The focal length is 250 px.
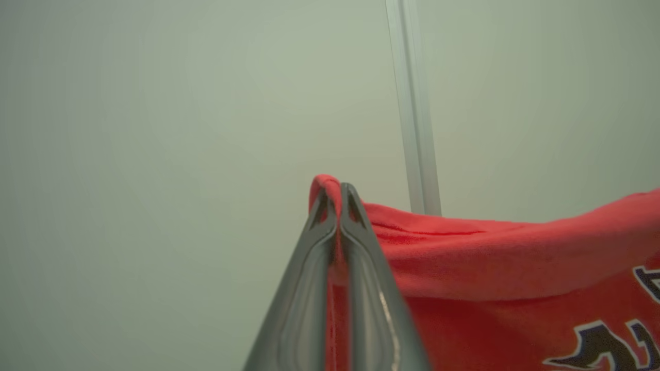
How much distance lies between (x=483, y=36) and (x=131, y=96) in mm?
676

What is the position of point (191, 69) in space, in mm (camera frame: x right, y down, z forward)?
(-262, -204, 470)

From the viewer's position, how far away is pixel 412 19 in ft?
1.522

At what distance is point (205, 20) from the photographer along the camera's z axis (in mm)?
471

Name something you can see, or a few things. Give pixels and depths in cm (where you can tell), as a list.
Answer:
- plain wall [154, 128]: 45.9 cm
- red garment [515, 268]
- pale upright strip [414, 113]: 49.7 cm

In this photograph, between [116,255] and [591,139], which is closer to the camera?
[116,255]

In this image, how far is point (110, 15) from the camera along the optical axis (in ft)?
1.470

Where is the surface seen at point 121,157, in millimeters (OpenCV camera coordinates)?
(-384, -35, 452)

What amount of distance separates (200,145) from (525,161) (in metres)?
0.659

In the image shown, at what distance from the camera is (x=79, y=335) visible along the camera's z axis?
43.2cm

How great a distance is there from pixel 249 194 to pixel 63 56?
0.424 m

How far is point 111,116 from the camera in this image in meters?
0.449

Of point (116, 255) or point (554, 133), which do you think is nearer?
point (116, 255)

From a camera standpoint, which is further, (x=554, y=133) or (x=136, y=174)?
(x=554, y=133)

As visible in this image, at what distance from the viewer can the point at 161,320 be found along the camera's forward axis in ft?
1.477

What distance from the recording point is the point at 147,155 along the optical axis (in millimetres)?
457

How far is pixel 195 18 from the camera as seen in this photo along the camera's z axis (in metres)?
0.470

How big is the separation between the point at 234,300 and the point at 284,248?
0.134 metres
